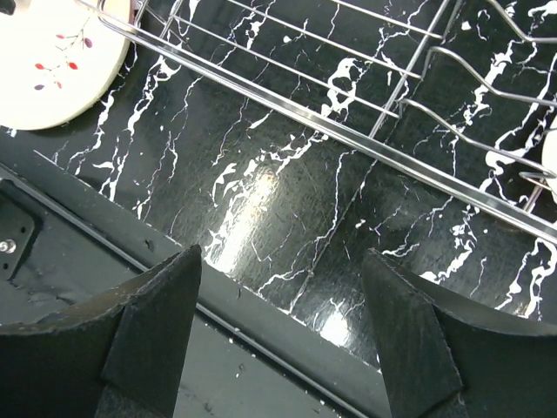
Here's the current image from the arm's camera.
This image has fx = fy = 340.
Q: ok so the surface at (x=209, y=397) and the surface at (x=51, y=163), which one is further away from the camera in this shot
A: surface at (x=51, y=163)
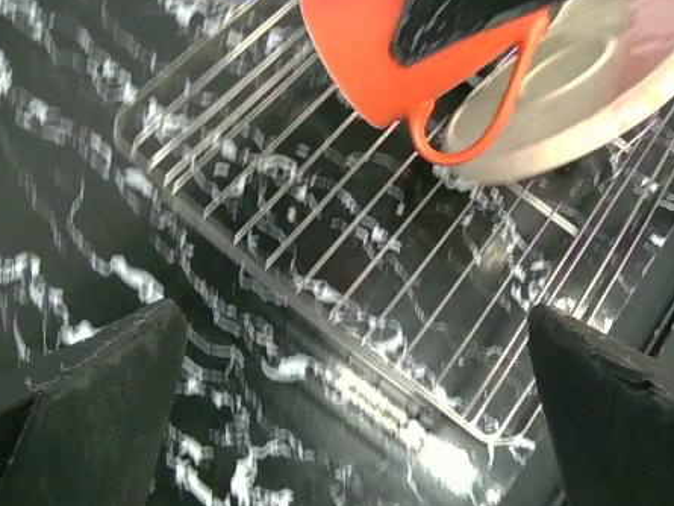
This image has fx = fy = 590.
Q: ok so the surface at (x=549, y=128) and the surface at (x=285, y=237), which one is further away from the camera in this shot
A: surface at (x=285, y=237)
